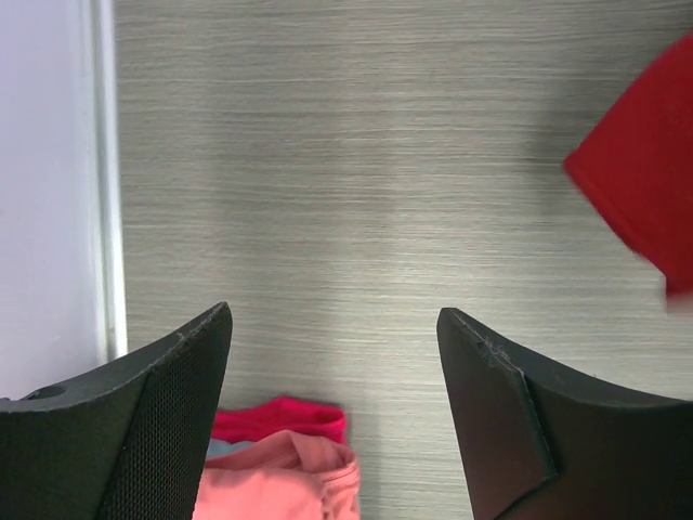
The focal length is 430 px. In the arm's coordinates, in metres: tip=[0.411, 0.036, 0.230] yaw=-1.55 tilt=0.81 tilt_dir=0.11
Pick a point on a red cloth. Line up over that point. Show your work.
Red cloth: at (631, 167)
Spot straight below the gripper: (363, 265)
Error right in the image ~ 0.159 m
Error up in the image ~ 0.066 m
Image right, in the arm's axes = (cos(yaw), sin(yaw)) = (cos(-1.55), sin(-1.55)) = (0.021, -1.000)
Image up, in the arm's axes = (-sin(yaw), cos(yaw)) = (1.000, 0.021)
Move = error right * image right + error up * image up = 0.159 * (0.021, -1.000) + 0.066 * (1.000, 0.021) = (0.069, -0.158) m
Goal = tip + move = (0.411, 0.036) + (0.069, -0.158) = (0.480, -0.122) m
Length of the move = sqrt(0.069**2 + (-0.158)**2) = 0.172 m
Already lined up (within 0.02 m)? 0.172 >= 0.02, so no
